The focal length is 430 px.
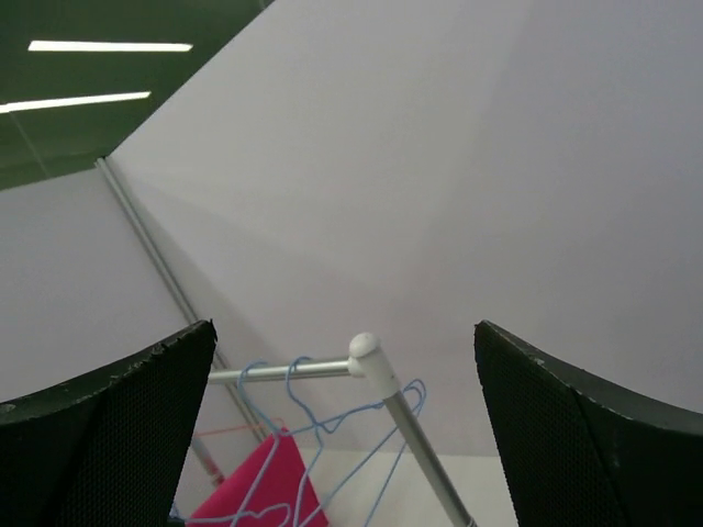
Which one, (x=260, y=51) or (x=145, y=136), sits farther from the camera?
(x=145, y=136)

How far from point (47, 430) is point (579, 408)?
0.301ft

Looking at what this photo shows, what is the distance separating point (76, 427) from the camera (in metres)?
0.073

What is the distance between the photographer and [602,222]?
1.966ft

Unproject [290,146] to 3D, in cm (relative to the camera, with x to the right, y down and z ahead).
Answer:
(-11.6, -23.0, 81.8)

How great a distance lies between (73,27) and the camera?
10.375ft

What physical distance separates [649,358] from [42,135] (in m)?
3.755

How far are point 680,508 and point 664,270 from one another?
650 millimetres

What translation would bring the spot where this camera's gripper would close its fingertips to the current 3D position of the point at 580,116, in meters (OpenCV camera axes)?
(0.305, -0.218, 0.413)

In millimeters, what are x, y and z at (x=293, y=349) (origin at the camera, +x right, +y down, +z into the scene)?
(-140, 201, 1050)

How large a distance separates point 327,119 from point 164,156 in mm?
483

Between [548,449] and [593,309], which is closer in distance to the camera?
[548,449]

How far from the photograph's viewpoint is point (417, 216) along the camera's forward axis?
73.9cm

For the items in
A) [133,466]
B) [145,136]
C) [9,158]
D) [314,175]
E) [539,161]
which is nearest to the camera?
[133,466]

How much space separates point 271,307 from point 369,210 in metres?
0.389

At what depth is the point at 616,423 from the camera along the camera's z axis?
69mm

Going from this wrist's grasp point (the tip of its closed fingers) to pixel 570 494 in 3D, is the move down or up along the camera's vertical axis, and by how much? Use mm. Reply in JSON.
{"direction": "down", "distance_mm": 25}

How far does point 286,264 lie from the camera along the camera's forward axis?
947 millimetres

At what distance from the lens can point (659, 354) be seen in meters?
0.628

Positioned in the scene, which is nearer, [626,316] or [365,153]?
[626,316]

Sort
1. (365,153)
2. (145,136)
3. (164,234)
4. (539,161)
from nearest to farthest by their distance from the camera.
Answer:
1. (539,161)
2. (365,153)
3. (145,136)
4. (164,234)

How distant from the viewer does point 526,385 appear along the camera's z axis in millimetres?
104

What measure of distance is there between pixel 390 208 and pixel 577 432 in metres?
0.692

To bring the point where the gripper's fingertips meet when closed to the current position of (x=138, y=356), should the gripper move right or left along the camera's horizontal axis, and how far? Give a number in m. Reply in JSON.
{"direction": "left", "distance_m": 0.049}

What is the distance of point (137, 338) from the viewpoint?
3.546 feet

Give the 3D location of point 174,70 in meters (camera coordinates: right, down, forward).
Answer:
(-1.528, -1.692, 3.674)

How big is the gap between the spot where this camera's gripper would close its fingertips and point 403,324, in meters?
0.713
